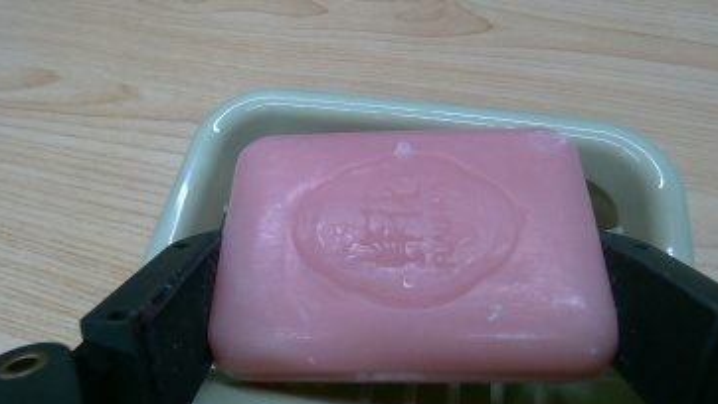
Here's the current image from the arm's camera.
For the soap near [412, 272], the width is 2.6 inches.
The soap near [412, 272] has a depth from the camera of 3.2 inches.
